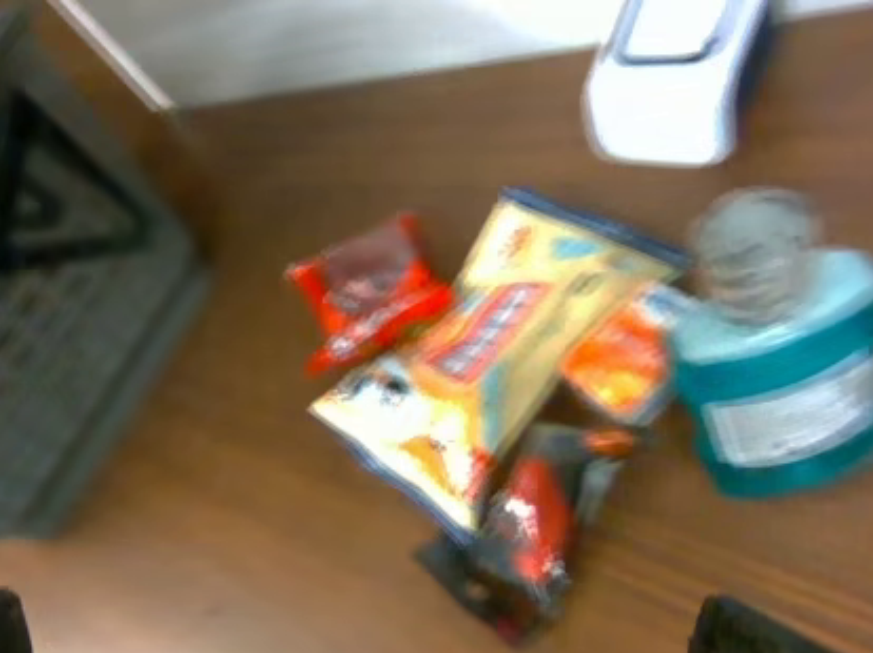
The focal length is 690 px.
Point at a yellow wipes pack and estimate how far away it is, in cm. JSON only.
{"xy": [435, 407], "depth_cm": 40.2}
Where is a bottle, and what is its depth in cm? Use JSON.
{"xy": [781, 338], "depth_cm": 22.9}
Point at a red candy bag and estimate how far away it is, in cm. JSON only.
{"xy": [374, 293], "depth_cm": 51.5}
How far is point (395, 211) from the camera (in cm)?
60.6
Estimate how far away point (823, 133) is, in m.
0.414
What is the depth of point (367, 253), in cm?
53.8
